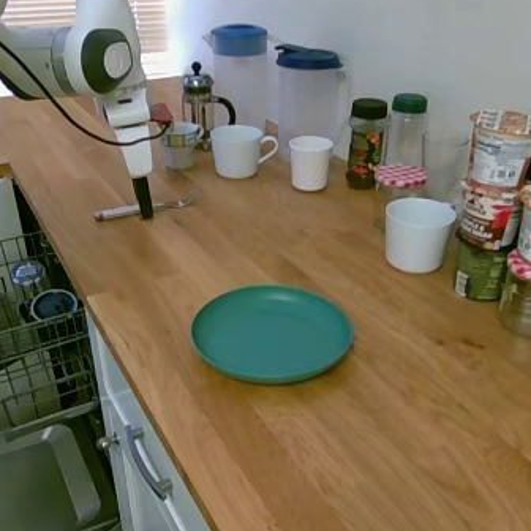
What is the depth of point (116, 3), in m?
0.867
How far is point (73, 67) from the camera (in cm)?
81.6
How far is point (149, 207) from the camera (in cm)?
103.3
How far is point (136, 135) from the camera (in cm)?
91.5
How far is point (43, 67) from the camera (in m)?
0.831
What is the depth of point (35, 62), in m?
0.832
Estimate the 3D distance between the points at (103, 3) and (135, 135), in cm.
18.1
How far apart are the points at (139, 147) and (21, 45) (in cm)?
20.8
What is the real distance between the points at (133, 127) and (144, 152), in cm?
4.0
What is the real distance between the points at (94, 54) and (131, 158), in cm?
16.1
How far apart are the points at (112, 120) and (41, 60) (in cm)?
12.4
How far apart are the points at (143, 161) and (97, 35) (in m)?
0.188
